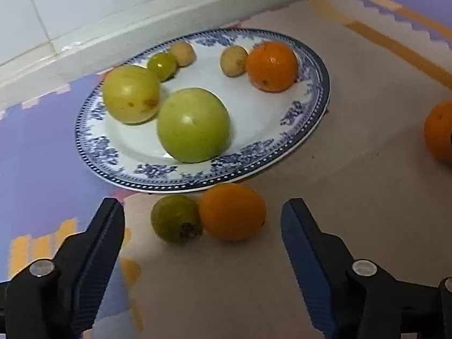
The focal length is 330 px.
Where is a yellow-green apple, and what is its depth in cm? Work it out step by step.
Pixel: (130, 94)
Edge pixels: (101, 94), (161, 94)
Size in pixels = 161 - 101 = 60 px
True size ≈ 4.8 cm
Depth = focal length · true size / size in pixels = 330 · 4.8 / 60 = 26.4 cm
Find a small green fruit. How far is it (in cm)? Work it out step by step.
Pixel: (174, 218)
Edge pixels: (150, 225), (200, 214)
Size in pixels = √((200 - 150)² + (225 - 214)²) = 51 px
True size ≈ 2.8 cm
Depth = focal length · true size / size in pixels = 330 · 2.8 / 51 = 18.1 cm
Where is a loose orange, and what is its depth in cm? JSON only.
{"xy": [437, 131], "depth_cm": 16.3}
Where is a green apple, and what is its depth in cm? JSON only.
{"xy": [192, 124], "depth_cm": 20.5}
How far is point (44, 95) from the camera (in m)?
0.348
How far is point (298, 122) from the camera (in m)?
0.219
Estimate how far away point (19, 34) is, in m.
0.319
